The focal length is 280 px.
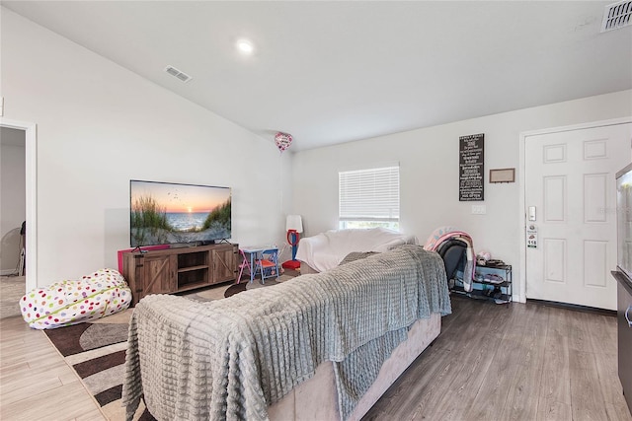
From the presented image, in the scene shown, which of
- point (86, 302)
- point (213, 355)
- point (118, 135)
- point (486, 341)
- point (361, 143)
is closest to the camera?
point (213, 355)

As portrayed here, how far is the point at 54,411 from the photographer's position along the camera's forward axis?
1.59 m

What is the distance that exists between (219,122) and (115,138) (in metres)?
1.51

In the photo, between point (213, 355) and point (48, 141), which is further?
point (48, 141)

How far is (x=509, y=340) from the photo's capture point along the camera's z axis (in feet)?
7.96

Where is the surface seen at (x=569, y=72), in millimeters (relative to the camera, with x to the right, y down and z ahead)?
(2443, -1334, 2664)

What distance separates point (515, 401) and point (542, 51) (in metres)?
2.77

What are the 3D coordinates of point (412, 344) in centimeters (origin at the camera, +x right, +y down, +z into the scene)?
(68, 95, 195)

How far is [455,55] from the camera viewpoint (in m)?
2.57

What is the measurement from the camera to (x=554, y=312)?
308 cm

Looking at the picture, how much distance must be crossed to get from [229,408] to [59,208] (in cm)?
358

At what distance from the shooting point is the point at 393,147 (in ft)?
14.6

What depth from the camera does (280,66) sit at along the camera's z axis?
3.08 m

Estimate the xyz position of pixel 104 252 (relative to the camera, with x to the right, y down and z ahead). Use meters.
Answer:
(-2.65, 0.53, 3.46)

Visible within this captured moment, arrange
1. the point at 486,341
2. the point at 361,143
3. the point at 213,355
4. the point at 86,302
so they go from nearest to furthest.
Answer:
1. the point at 213,355
2. the point at 486,341
3. the point at 86,302
4. the point at 361,143

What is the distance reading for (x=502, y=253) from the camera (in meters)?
3.54

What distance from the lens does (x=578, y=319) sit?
9.36 ft

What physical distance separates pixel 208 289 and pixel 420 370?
309cm

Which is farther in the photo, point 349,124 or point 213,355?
point 349,124

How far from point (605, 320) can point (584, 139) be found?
194 centimetres

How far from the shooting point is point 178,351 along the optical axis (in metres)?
1.01

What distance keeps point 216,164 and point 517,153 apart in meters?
4.29

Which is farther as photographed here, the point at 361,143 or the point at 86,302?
the point at 361,143
